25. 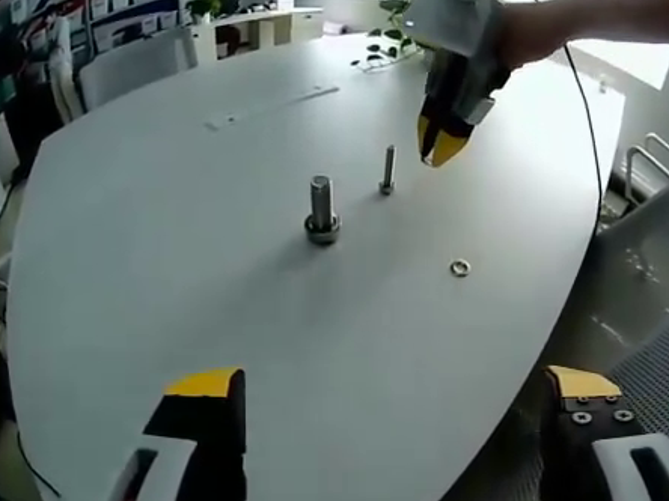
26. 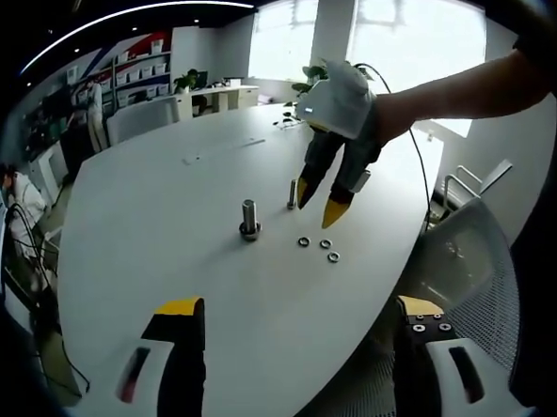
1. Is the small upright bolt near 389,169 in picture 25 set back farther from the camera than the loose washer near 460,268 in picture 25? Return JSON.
{"answer": true}
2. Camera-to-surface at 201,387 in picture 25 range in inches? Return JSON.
{"answer_in": 3.9}
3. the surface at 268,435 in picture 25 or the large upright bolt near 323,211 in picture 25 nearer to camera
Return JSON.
{"answer": "surface at 268,435 in picture 25"}
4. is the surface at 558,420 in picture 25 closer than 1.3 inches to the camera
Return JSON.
{"answer": false}
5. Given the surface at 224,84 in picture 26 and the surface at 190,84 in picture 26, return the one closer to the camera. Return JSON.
{"answer": "surface at 190,84 in picture 26"}
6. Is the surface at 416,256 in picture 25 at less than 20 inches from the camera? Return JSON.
{"answer": true}
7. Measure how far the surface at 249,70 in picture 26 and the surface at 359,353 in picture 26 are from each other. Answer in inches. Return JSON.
{"answer_in": 180.4}
